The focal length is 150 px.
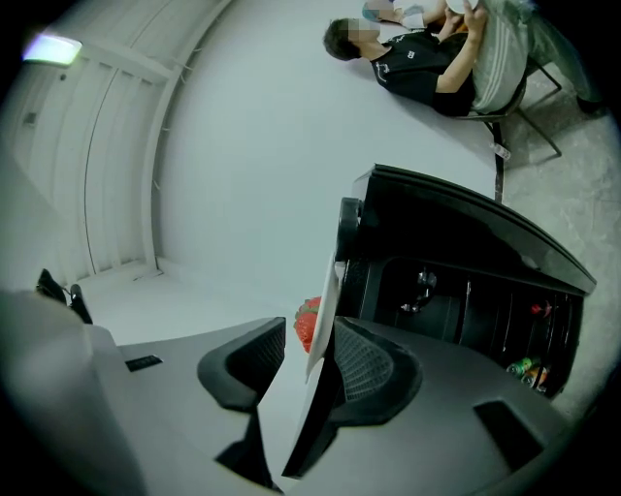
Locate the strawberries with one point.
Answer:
(306,322)

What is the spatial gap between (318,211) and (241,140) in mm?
663

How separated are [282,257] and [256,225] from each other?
0.244 m

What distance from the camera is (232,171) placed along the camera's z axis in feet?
2.588

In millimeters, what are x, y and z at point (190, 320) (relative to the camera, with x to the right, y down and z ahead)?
(-785, 478, 747)

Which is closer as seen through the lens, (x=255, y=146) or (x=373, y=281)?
(x=373, y=281)

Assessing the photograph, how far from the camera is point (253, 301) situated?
0.946 metres

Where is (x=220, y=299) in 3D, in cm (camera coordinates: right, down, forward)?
(-70.1, 41.1, 101.2)

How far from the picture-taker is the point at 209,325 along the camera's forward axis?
754 mm

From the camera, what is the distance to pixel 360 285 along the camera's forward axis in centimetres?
13.4

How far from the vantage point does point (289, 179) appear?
0.734 meters

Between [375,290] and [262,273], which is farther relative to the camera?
[262,273]

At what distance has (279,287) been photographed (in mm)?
877

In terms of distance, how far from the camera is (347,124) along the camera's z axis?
1.996 feet

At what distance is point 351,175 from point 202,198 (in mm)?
990

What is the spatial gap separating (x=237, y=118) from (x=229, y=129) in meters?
0.086

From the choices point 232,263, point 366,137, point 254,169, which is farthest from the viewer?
point 232,263

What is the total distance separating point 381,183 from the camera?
9.0 cm
